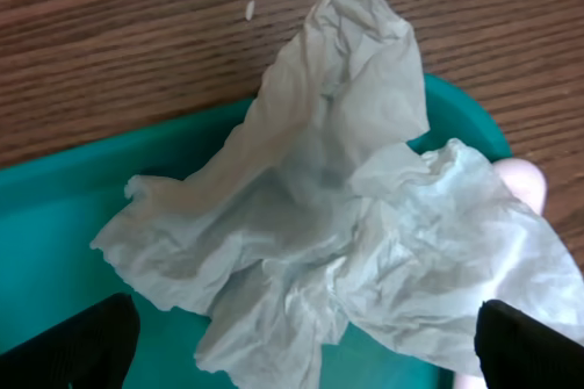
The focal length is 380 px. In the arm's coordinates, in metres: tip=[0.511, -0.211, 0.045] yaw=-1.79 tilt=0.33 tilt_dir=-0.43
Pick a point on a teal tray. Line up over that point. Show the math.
Teal tray: at (22, 276)
Spot straight below the gripper: (301, 278)
Gap right in the picture: about -0.098 m
Gap up in the picture: about -0.006 m
Picture right, in the arm's axes = (cos(yaw), sin(yaw)) = (cos(-1.79), sin(-1.79)) = (-0.217, -0.976)
Picture up, in the arm's axes = (-sin(yaw), cos(yaw)) = (0.976, -0.217)
Move = gap right * picture right + gap up * picture up = -0.098 * (-0.217, -0.976) + (-0.006) * (0.976, -0.217) = (0.015, 0.097) m
Target = tip + move = (0.511, -0.211) + (0.015, 0.097) = (0.526, -0.114) m
Distance to move = sqrt(0.015^2 + 0.097^2) = 0.098 m
Lined up to begin with (within 0.02 m)? 0.098 >= 0.02, so no
